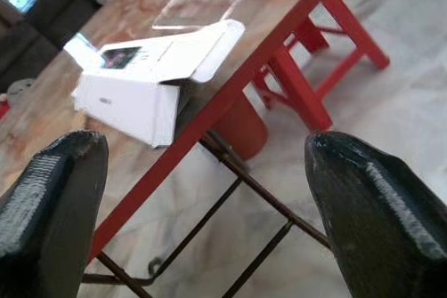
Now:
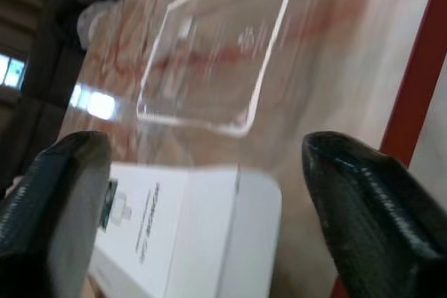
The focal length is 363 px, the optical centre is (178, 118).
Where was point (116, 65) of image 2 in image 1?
[140, 5]
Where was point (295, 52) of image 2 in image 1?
[255, 3]
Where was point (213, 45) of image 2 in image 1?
out of view
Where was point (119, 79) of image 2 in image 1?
[140, 14]
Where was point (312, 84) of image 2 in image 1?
[255, 16]
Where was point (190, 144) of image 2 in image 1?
hidden
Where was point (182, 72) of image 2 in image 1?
[191, 10]
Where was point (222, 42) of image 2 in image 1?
out of view
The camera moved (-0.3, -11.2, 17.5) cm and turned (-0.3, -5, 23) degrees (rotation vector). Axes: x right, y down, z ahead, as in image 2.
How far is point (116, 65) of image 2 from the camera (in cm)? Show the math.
In image 1: (140, 5)
Lens distortion: small
With the camera's turn undone = (140, 5) rotated by (0.3, 5, -23) degrees = (130, 22)
Disparity in y = 22 - 65 = -43 px
Pixels from centre = 22 - 118 = -96 px
Depth = (focal length * move down - pixels from centre * move ahead) / disparity = (363 * (-11.2) - (-96) * 17.5) / (-43) = (-4065.6 - (-1680)) / (-43) = -2385.6 / (-43) = 55.5 cm
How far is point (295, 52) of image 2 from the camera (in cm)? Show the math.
In image 1: (255, 3)
Lens distortion: small
With the camera's turn undone = (255, 3) rotated by (0.3, 5, -23) degrees = (235, -29)
Disparity in y = -29 - 52 = -81 px
Pixels from centre = -29 - 118 = -147 px
Depth = (focal length * move down - pixels from centre * move ahead) / disparity = (363 * (-11.2) - (-147) * 17.5) / (-81) = (-4065.6 - (-2572.5)) / (-81) = -1493.1 / (-81) = 18.4 cm
